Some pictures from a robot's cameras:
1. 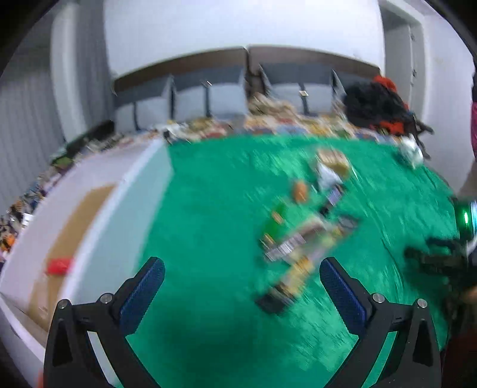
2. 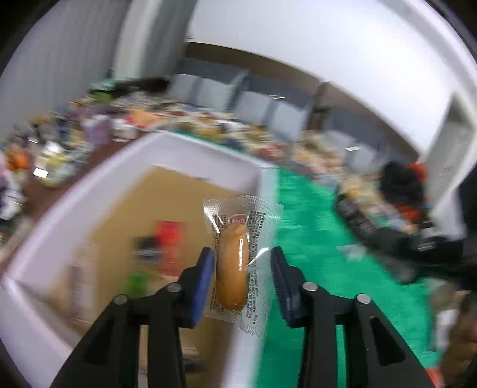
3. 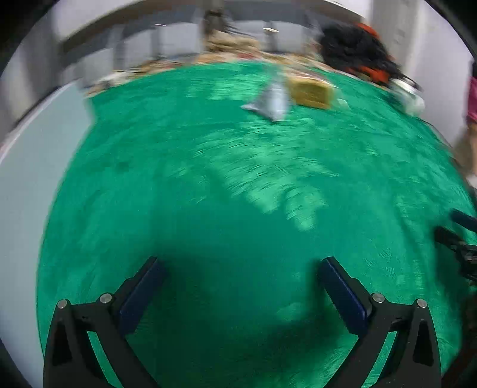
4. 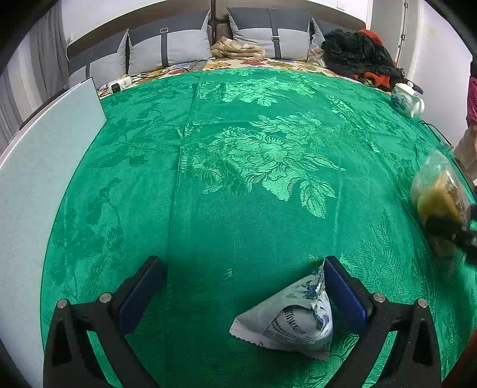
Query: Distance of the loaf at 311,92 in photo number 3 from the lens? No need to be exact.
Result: I'd say 216 millimeters.
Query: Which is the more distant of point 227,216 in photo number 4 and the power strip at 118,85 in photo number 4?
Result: The power strip at 118,85 in photo number 4 sits farther back.
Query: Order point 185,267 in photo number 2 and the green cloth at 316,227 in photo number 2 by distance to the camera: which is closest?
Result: That would be point 185,267 in photo number 2.
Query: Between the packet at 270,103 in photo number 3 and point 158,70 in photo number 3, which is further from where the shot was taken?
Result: Farther: point 158,70 in photo number 3
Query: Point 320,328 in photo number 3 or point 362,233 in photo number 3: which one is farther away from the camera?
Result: Point 362,233 in photo number 3, I'd say.
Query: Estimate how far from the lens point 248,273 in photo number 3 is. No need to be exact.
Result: 109 millimeters or so.
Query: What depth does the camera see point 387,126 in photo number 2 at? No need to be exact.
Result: Roughly 1136 millimeters from the viewpoint.
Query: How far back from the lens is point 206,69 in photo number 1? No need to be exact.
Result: That's 1102 millimeters.
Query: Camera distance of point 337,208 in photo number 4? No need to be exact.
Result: Roughly 136 millimeters from the viewpoint.
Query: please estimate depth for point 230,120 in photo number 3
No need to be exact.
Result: Somewhere near 204 millimeters.
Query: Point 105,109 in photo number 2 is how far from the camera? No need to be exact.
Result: 609 millimeters or so.
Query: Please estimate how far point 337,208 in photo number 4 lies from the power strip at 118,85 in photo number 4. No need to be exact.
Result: Roughly 1006 millimeters.
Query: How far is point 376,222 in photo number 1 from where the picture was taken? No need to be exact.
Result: The camera is 274 millimeters from point 376,222 in photo number 1.
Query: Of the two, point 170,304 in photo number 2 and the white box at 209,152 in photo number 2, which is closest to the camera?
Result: Point 170,304 in photo number 2 is nearer.
